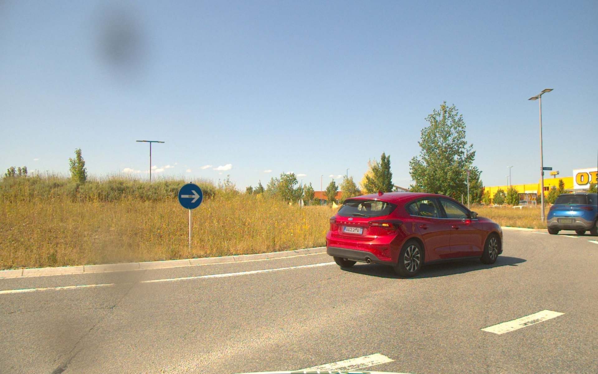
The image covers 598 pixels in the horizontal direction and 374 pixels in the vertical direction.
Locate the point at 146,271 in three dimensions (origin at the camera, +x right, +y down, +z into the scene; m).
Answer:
(-2.94, 1.56, 9.39)

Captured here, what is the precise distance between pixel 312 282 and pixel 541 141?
23.4 meters

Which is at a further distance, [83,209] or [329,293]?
[83,209]

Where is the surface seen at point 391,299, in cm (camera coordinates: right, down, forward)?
(123, 155, 712)

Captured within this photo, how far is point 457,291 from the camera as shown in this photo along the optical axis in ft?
24.3

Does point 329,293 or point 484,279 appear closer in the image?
point 329,293

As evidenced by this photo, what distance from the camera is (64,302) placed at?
693cm

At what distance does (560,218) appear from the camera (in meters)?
19.6

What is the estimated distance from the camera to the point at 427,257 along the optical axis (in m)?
9.17

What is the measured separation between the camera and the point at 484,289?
7577 mm

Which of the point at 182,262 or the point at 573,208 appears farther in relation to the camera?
the point at 573,208

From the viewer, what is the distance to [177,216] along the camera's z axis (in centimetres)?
1385

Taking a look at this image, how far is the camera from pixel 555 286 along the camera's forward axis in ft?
25.6

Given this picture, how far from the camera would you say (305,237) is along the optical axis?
13670 mm

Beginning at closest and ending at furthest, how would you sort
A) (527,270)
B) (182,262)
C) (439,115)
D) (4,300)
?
(4,300), (527,270), (182,262), (439,115)

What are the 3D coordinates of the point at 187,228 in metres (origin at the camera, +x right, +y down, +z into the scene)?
(-3.17, 1.16, 13.71)

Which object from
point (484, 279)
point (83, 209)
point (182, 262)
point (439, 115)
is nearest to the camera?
point (484, 279)

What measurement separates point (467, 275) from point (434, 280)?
3.08 ft

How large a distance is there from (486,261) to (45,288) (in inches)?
322

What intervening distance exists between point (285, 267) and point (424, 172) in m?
42.2

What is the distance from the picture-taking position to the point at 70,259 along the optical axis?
998 cm

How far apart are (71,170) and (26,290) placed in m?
13.1

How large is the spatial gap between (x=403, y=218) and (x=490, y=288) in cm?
184
